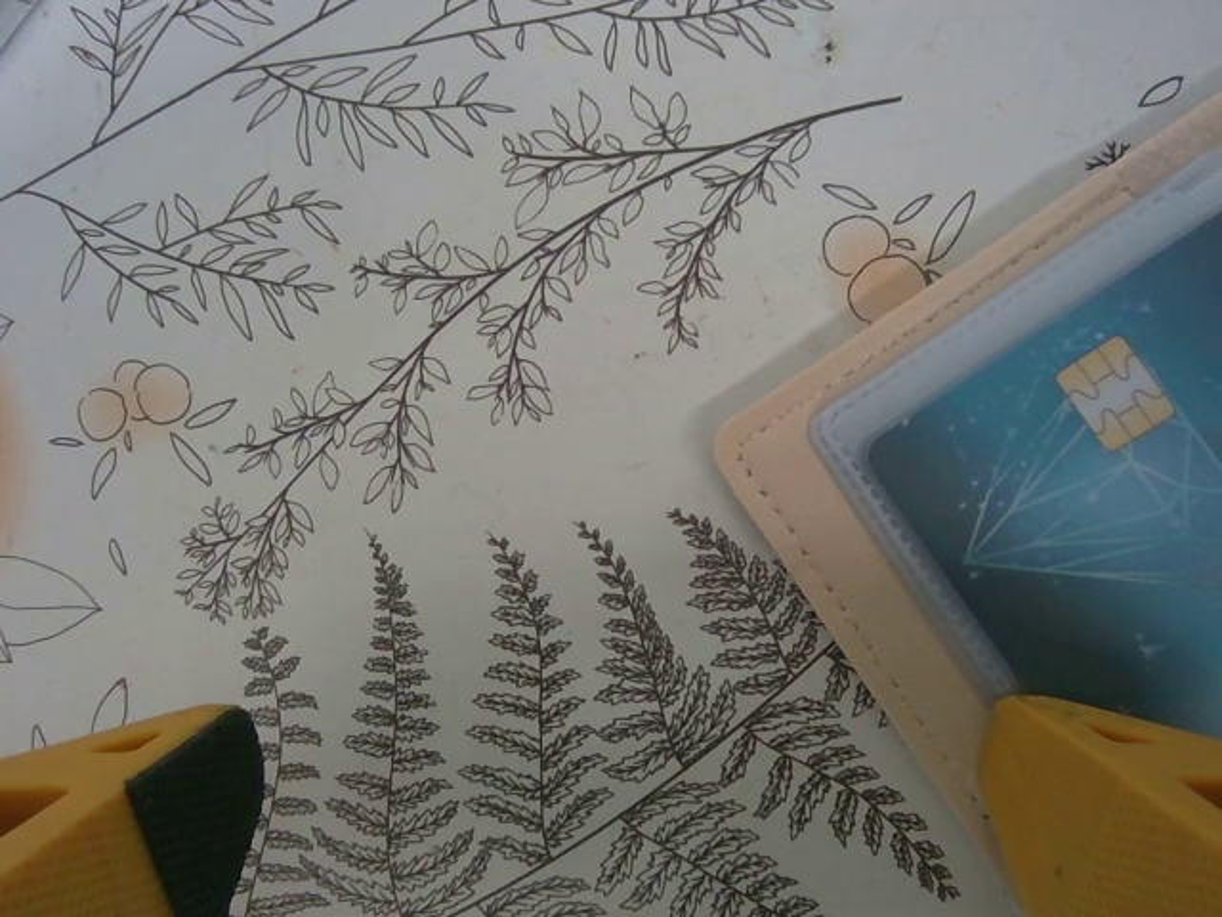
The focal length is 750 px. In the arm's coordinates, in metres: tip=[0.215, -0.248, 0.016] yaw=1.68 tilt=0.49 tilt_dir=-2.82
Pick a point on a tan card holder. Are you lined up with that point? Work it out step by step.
Tan card holder: at (841, 574)
Where the gripper would land: (627, 714)
Offset right in the image ≈ 0.029 m
Offset up in the image ≈ 0.019 m
Image right, in the arm's axes = (cos(yaw), sin(yaw)) = (cos(1.68), sin(1.68)) = (-0.109, 0.994)
Image up, in the arm's axes = (-sin(yaw), cos(yaw)) = (-0.994, -0.109)
Move = offset right · image right + offset up · image up = 0.029 · (-0.109, 0.994) + 0.019 · (-0.994, -0.109) = (-0.022, 0.027) m
New position = tip + move = (0.215, -0.248) + (-0.022, 0.027) = (0.193, -0.221) m
Length of the move = √((-0.022)² + 0.027²) = 0.035 m
Lined up (within 0.02 m)? 0.035 ≥ 0.02, so no
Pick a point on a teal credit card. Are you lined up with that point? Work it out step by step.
Teal credit card: at (1070, 516)
Where the gripper would land: (627, 714)
Offset right in the image ≈ 0.055 m
Offset up in the image ≈ 0.026 m
Image right, in the arm's axes = (cos(yaw), sin(yaw)) = (cos(1.68), sin(1.68)) = (-0.109, 0.994)
Image up, in the arm's axes = (-sin(yaw), cos(yaw)) = (-0.994, -0.109)
Move = offset right · image right + offset up · image up = 0.055 · (-0.109, 0.994) + 0.026 · (-0.994, -0.109) = (-0.032, 0.052) m
New position = tip + move = (0.215, -0.248) + (-0.032, 0.052) = (0.183, -0.196) m
Length of the move = √((-0.032)² + 0.052²) = 0.061 m
Lined up (within 0.02 m)? 0.061 ≥ 0.02, so no
